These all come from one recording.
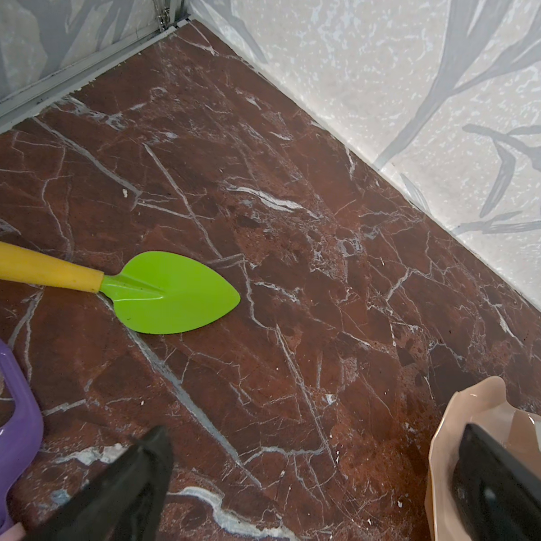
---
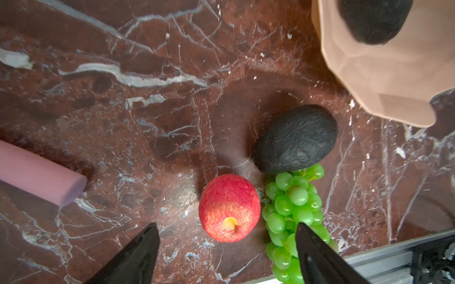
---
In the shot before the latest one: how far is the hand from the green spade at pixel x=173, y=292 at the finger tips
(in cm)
22.3 centimeters

